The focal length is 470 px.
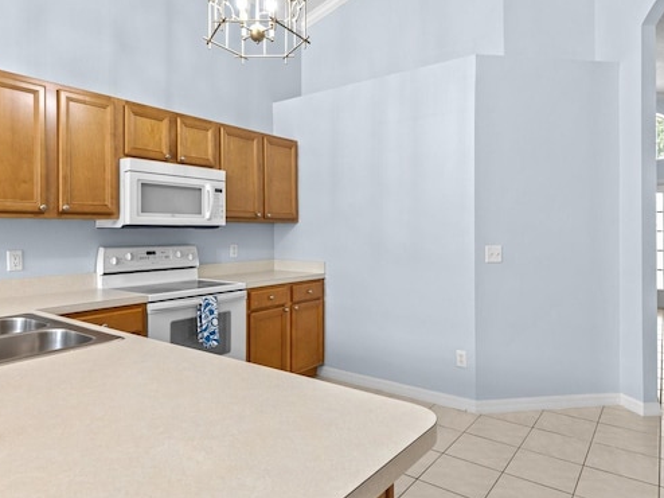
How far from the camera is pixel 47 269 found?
2823 mm

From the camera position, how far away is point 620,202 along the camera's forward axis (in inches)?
133

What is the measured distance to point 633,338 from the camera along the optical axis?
331 centimetres

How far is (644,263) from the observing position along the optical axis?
3210 millimetres

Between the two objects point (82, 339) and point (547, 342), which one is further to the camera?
point (547, 342)

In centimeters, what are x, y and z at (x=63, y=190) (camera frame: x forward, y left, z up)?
(257, 148, 32)

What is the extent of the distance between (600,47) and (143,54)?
3330 mm

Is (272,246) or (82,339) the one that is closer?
(82,339)

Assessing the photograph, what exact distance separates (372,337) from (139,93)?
2498 millimetres

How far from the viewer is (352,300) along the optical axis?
3.85 metres

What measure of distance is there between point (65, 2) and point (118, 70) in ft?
1.61

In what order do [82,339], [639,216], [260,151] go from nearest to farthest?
[82,339] < [639,216] < [260,151]

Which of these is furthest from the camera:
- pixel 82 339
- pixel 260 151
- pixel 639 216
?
pixel 260 151

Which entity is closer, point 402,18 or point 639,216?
point 639,216

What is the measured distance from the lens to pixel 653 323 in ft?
10.8

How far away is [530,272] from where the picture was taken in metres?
3.29

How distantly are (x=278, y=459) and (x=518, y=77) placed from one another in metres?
3.15

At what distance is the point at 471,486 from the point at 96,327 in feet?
6.15

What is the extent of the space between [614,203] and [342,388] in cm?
302

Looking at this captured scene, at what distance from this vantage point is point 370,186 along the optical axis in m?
3.70

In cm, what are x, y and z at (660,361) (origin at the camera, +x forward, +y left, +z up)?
(448, -302, -102)

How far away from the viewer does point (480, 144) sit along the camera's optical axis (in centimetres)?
317

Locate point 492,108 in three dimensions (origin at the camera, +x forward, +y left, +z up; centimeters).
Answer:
(318, -109, 95)
